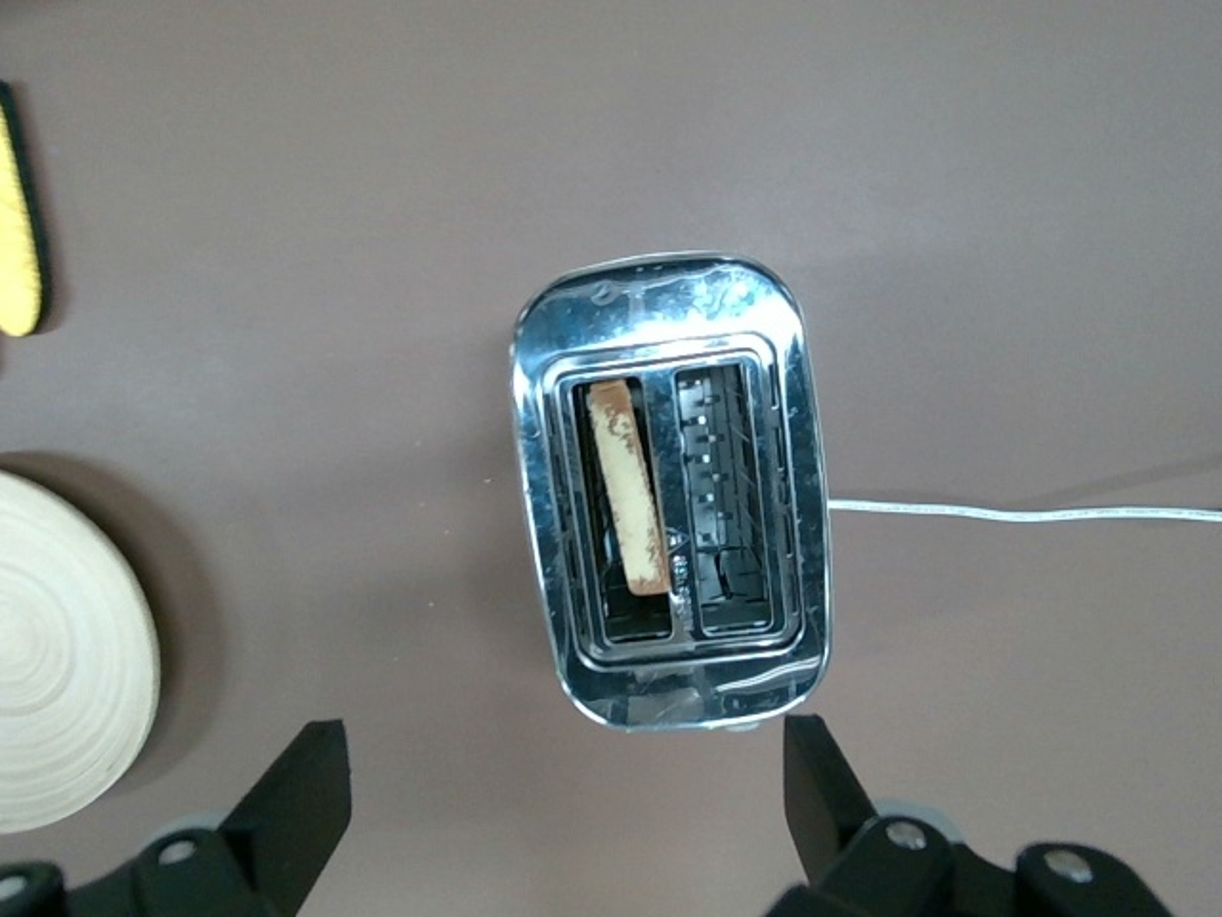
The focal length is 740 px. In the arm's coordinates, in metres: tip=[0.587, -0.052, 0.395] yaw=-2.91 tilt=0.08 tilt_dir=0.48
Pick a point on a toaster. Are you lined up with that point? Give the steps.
Toaster: pixel (671, 365)
Where the gripper would land: (623, 524)
Error right in the picture ≈ 0.023 m
Error up in the picture ≈ 0.078 m
Picture right, in the arm's axes = (cos(yaw), sin(yaw)) = (cos(-2.91), sin(-2.91)) = (-0.973, -0.230)
Picture up, in the arm's axes = (-sin(yaw), cos(yaw)) = (0.230, -0.973)
Move = error right · picture right + error up · picture up = 0.023 · (-0.973, -0.230) + 0.078 · (0.230, -0.973) = (-0.004, -0.081) m
Target = tip + move = (0.587, -0.052) + (-0.004, -0.081) = (0.583, -0.133) m
Distance to move = √((-0.004)² + (-0.081)²) = 0.081 m
Lined up (within 0.02 m)? 0.081 ≥ 0.02, so no
